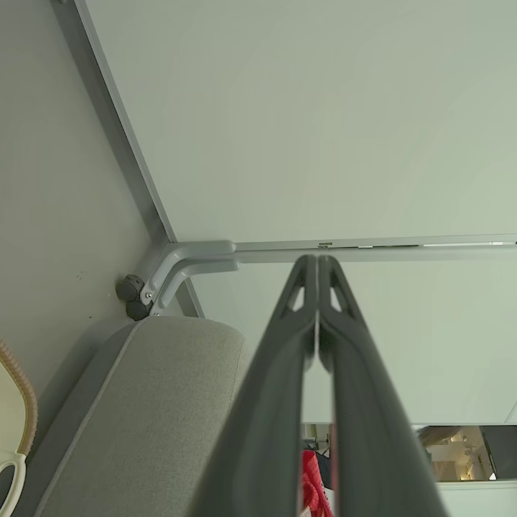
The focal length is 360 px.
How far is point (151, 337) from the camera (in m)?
0.68
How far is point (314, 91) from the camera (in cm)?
70.2
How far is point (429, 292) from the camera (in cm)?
103.2
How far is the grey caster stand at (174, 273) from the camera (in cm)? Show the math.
Physical size ≈ 29.5 cm
Endpoints: (124, 301), (231, 242)
Size in pixels = sqrt((231 - 124)^2 + (301 - 242)^2) = 122 px
Distance from the camera = focal length * physical size / size in pixels = 360 * 29.5 / 122 = 87.0 cm
